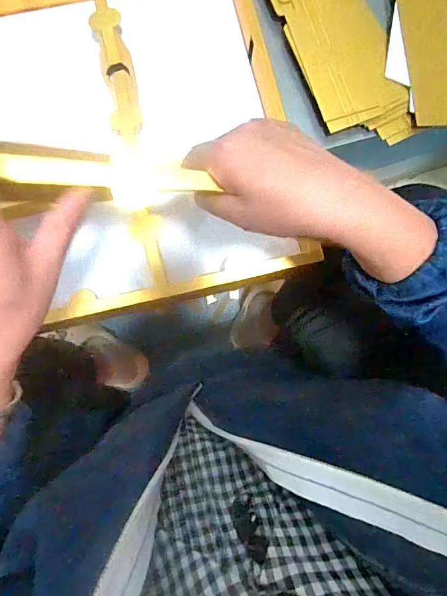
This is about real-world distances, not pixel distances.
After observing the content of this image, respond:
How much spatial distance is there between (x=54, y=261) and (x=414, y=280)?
0.24 meters

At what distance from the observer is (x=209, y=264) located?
523mm

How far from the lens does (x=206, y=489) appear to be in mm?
211

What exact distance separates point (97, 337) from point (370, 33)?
2.379 ft

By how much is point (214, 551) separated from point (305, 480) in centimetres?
5.3

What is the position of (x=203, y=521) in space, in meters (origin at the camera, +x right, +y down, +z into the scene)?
(-0.010, 0.107, 0.196)

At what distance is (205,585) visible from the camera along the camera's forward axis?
6.26 inches

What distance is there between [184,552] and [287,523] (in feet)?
0.15

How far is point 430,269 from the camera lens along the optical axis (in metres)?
0.27

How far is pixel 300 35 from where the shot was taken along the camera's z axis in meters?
0.58

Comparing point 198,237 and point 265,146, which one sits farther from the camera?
point 198,237

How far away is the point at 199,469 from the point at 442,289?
0.621 feet

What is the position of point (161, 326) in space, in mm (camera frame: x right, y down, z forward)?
(-142, 64, 927)

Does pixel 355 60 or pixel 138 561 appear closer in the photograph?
pixel 138 561

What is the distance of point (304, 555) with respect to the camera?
0.17 metres

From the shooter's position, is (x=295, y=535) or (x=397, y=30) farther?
(x=397, y=30)

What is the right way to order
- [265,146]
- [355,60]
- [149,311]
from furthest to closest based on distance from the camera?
1. [149,311]
2. [355,60]
3. [265,146]

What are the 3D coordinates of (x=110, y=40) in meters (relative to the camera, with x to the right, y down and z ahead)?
(-0.148, -0.337, 0.524)

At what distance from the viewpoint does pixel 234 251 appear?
1.723 feet

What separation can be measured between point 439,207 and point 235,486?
233 mm

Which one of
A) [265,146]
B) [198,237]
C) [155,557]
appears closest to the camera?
[155,557]

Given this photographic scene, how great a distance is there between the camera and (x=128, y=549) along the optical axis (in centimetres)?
15.9

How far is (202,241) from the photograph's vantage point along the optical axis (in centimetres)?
52.1
